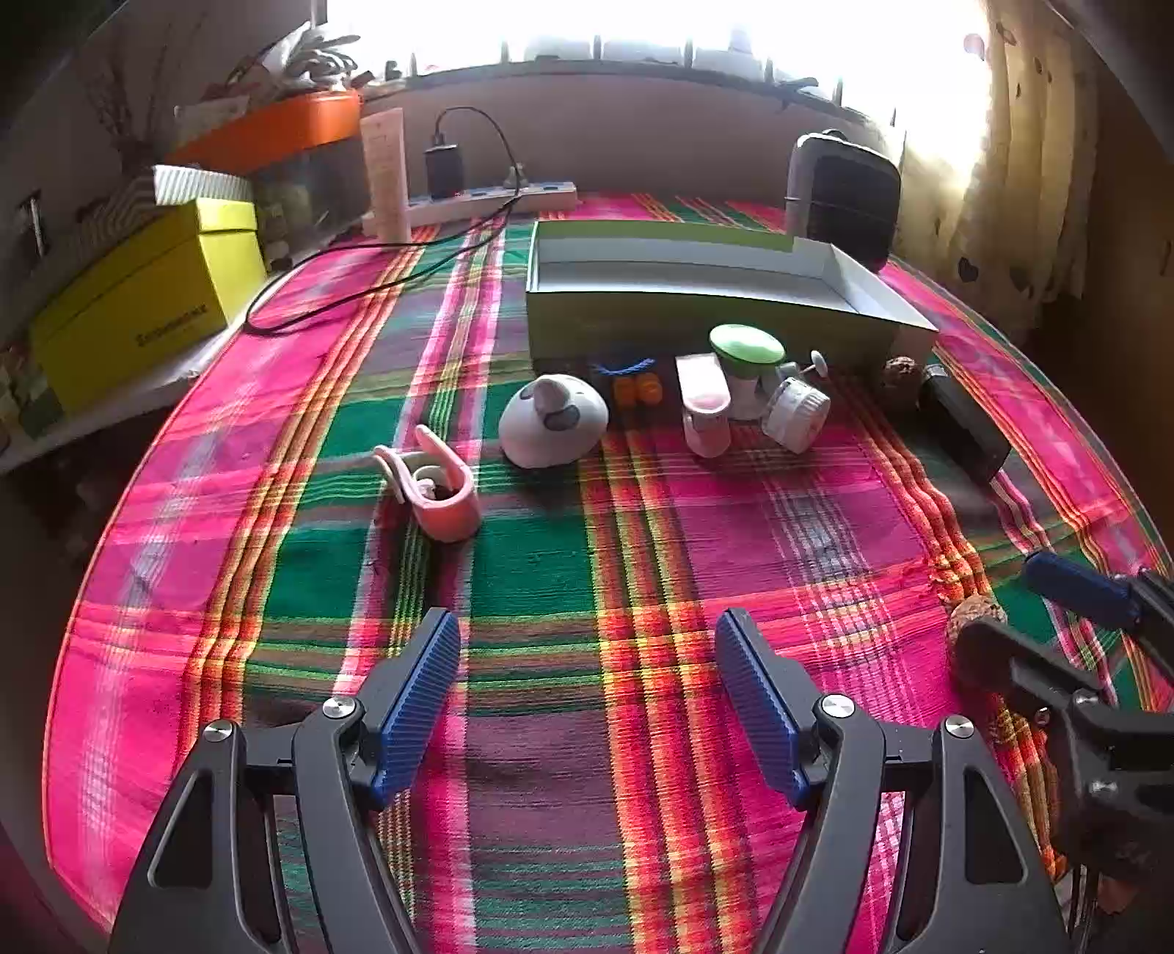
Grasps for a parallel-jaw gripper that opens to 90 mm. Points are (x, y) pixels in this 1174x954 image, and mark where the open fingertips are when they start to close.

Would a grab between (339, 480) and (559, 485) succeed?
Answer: No

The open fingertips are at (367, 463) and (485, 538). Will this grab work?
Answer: Yes

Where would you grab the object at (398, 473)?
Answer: [[376, 520], [481, 459]]

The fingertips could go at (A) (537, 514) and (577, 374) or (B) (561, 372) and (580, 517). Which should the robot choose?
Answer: B

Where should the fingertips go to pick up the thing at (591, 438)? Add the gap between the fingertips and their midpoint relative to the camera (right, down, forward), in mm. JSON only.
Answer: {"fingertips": [[478, 422], [632, 439]], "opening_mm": 60, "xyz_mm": [-13, -26, 168]}

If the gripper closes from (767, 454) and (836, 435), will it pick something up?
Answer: Yes

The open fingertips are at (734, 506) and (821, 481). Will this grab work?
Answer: No

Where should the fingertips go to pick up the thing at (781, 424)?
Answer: [[762, 461], [836, 424]]

